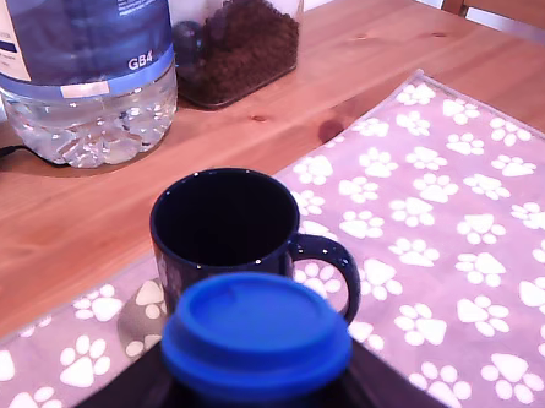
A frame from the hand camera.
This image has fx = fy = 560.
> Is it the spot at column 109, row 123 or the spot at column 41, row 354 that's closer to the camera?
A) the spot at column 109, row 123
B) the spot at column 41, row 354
B
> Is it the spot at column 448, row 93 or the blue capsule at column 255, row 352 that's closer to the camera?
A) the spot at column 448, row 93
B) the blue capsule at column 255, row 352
B
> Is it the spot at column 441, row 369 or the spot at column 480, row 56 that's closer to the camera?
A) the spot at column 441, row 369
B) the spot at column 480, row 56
A
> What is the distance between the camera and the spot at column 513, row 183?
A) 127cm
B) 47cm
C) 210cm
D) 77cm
B
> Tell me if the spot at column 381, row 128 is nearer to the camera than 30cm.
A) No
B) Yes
A
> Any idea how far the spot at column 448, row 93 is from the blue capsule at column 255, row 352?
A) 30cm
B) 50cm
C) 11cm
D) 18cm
B
